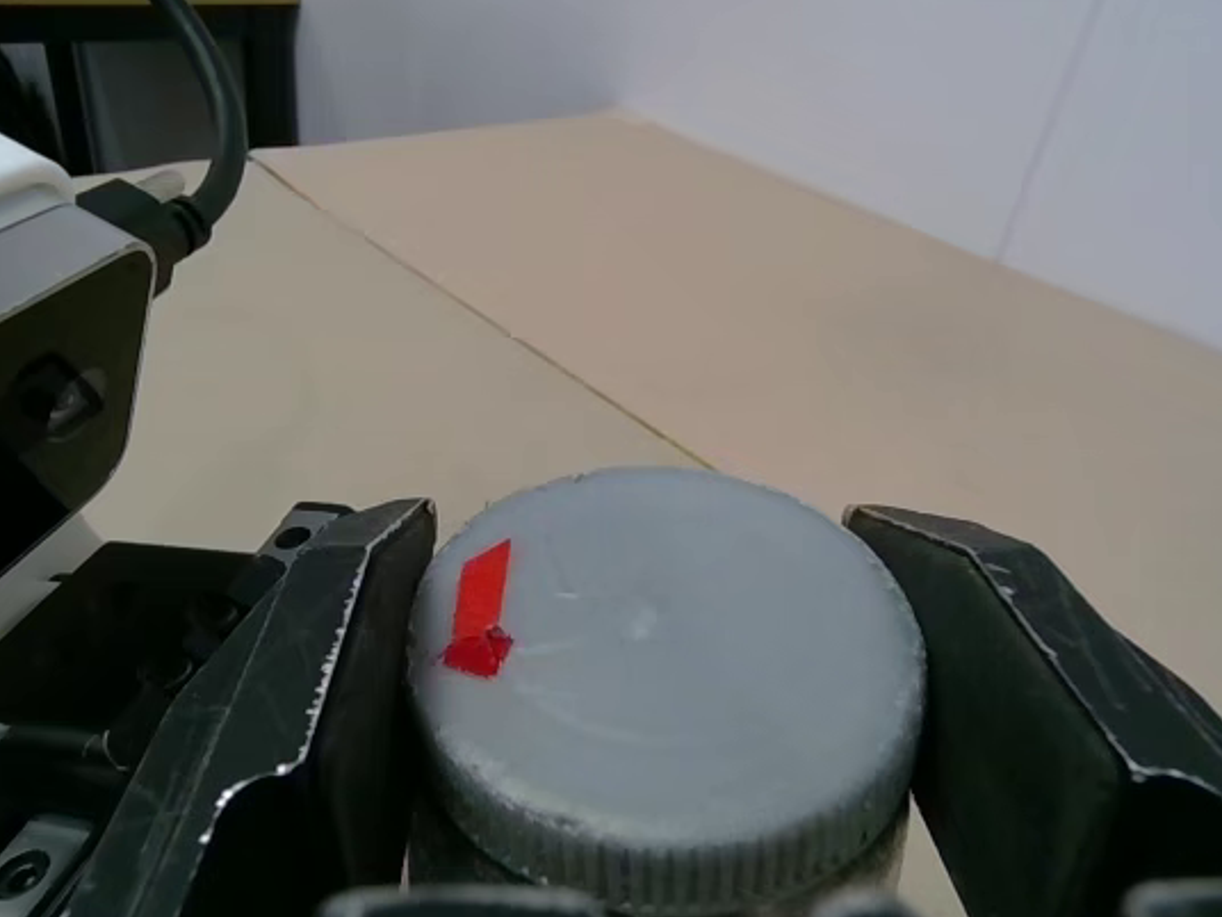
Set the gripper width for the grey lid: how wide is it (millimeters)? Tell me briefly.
My estimate is 42 mm.
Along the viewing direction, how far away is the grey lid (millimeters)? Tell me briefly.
Looks like 70 mm.
